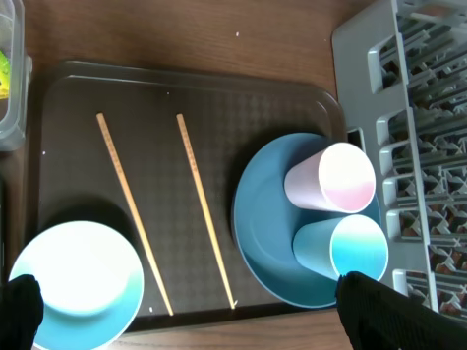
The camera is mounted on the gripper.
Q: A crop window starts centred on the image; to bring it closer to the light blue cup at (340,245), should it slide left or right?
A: right
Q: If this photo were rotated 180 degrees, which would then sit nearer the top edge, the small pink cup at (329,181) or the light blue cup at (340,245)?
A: the light blue cup
